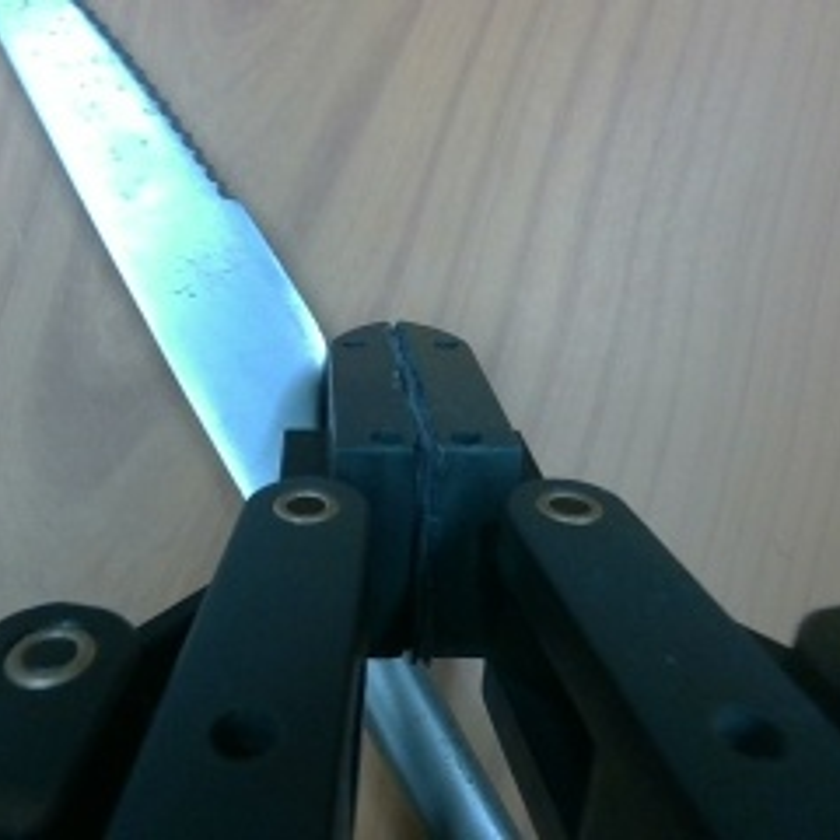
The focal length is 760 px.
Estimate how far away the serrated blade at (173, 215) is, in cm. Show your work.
Real span ≈ 1.8 cm
Edge pixels: (110, 251), (220, 190)
Span in the image = √((220 − 110)² + (251 − 190)²) = 126 px
Depth = focal length × real span ÷ span in the image = 760 × 1.8 ÷ 126 = 10.9 cm
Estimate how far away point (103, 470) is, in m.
0.11
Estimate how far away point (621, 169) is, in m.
0.12
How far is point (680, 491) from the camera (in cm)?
11.1
